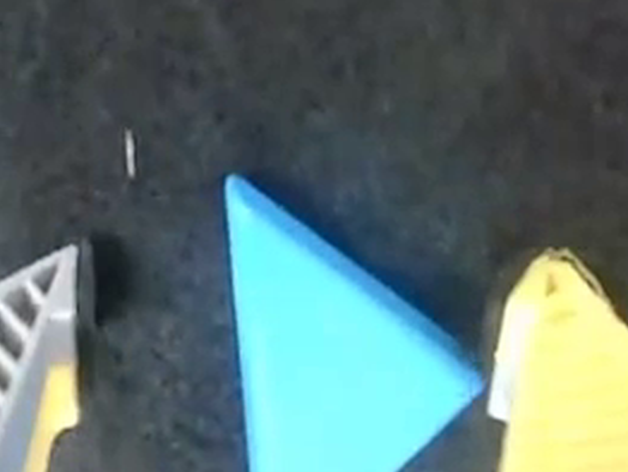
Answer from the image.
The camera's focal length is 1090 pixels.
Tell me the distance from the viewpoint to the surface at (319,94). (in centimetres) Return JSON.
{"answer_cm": 10.6}
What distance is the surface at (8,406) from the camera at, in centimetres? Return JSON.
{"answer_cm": 9.6}
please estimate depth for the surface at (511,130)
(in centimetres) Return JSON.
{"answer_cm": 11.0}
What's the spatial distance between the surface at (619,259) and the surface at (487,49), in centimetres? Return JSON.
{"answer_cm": 2.7}
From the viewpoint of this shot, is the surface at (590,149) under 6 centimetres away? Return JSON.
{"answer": false}
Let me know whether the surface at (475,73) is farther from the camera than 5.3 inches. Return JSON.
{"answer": false}
